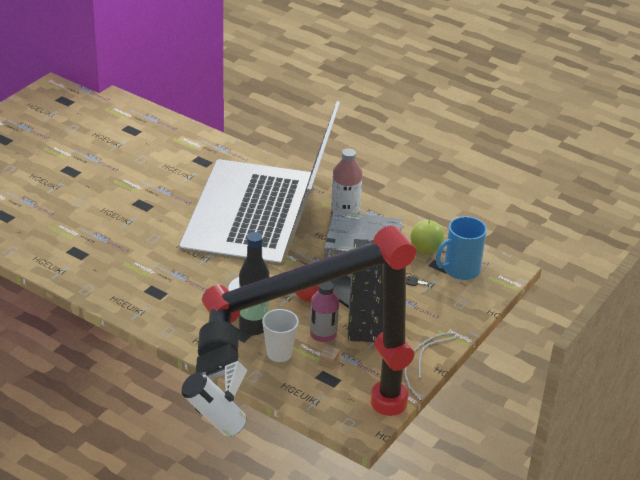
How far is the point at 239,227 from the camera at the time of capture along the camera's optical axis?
3029 mm

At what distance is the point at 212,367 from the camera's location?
2442 mm

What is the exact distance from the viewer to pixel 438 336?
9.139 feet

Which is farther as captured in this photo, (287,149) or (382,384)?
(287,149)

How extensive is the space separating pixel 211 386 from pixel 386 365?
1.196ft

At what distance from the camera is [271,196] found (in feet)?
10.249

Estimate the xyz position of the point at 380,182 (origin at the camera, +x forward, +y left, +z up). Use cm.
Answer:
(464.1, -20.6, 19.6)

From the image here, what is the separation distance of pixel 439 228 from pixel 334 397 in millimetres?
524

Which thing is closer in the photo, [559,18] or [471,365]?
[471,365]

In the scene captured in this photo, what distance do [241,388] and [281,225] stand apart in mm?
511

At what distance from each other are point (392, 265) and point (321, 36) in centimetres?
316.6

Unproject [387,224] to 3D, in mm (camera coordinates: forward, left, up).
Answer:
(2997, -148, 34)

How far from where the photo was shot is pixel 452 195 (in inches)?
181.05

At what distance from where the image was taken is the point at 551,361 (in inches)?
83.29

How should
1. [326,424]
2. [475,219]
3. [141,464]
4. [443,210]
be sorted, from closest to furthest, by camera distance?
[326,424]
[475,219]
[141,464]
[443,210]

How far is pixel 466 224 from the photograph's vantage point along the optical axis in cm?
294.0

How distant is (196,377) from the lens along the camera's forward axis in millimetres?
2363
